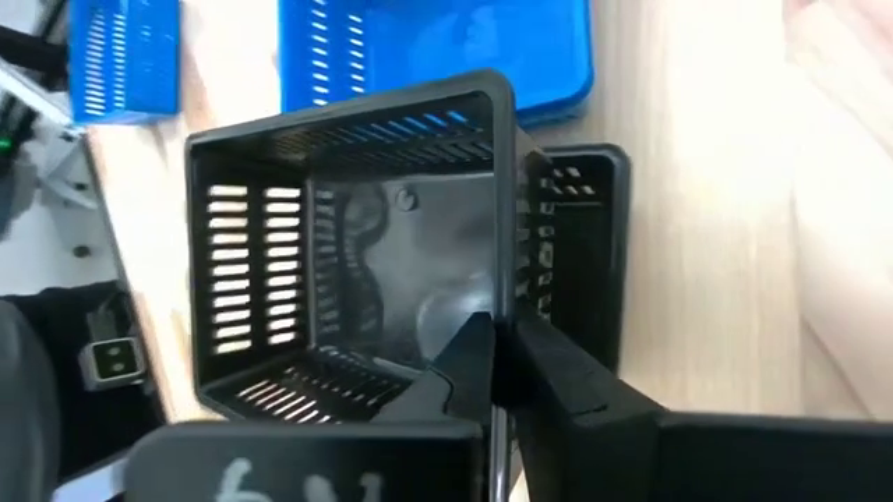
<question>tcp to the black basket located at (377, 201) along the approach axis, how far
No need to be exact.</question>
<answer>about 9 centimetres</answer>
<question>How far do the fingertips need to slide left or right to match up with the black basket located at (377, 201)? No need to be exact.</question>
<answer>left: 4 centimetres</answer>
<question>In the gripper's own coordinates, how far up or down is the black basket located at (377, 201) from its approach axis? No need to be exact.</question>
<answer>up: 1 centimetre</answer>
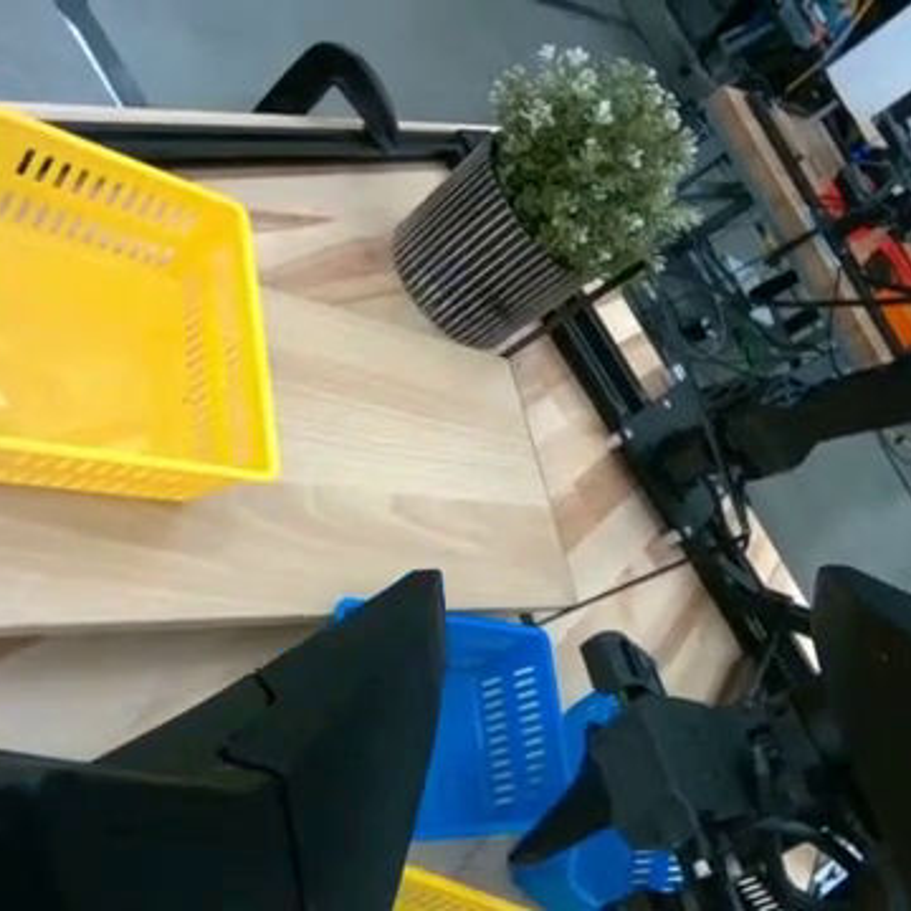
<question>tcp to the blue basket located at (499, 773) along the approach axis, how far
No need to be exact.</question>
<answer>about 30 centimetres</answer>
<question>How far do the fingertips need to slide left or right to match up with the blue basket located at (499, 773)? No need to be exact.</question>
<answer>left: 4 centimetres</answer>
<question>In the gripper's own coordinates, how far up or down is the blue basket located at (499, 773) from its approach axis? No need to be exact.</question>
<answer>down: 29 centimetres</answer>
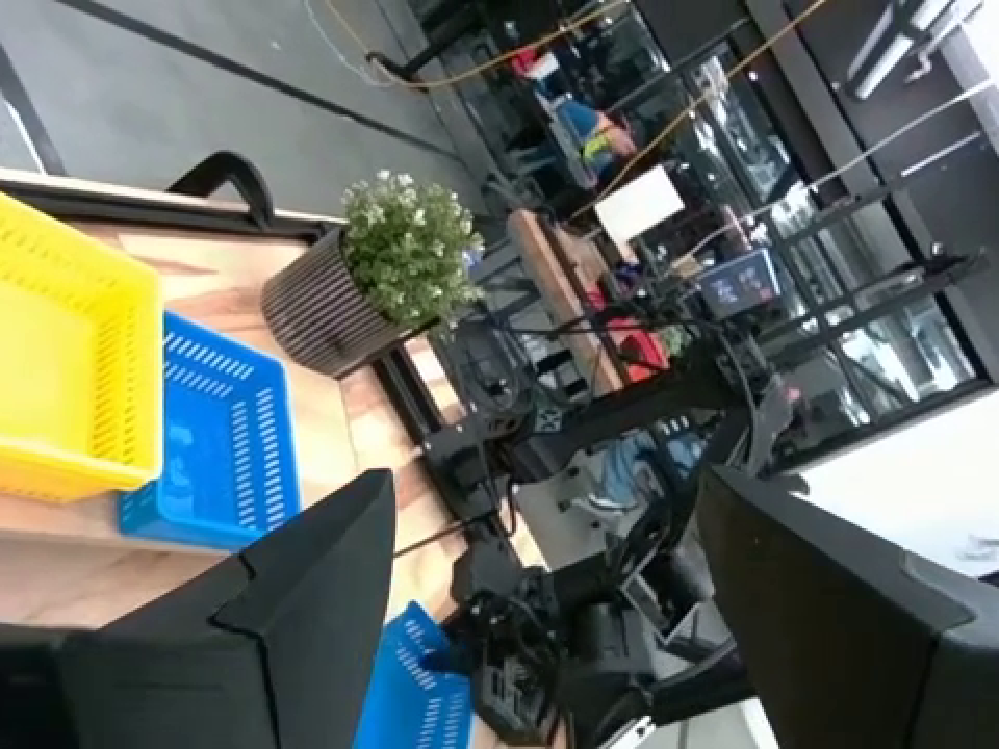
<question>tcp to the yellow basket located at (28, 408) along the approach axis, how far
No need to be exact.</question>
<answer>about 25 centimetres</answer>
<question>How far do the fingertips need to slide left or right to match up with the blue basket located at (221, 498)? No need to be exact.</question>
<answer>left: 20 centimetres</answer>
